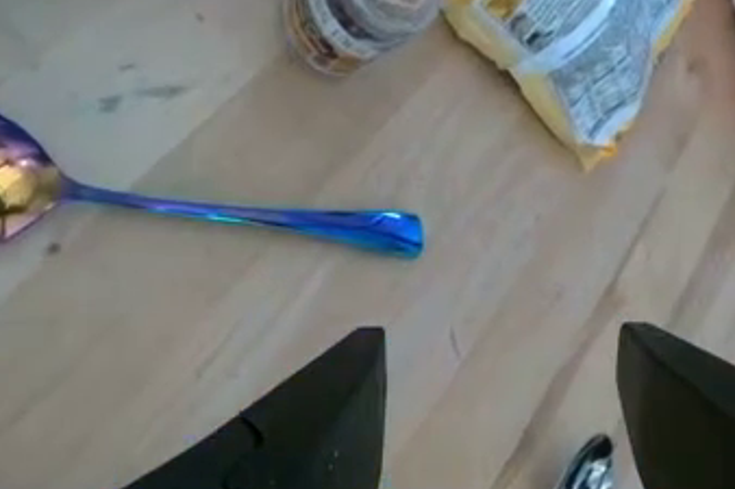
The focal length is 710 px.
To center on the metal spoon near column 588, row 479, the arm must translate right.
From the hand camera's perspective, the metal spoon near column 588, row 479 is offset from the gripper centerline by six inches down.
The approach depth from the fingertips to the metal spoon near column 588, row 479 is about six inches.
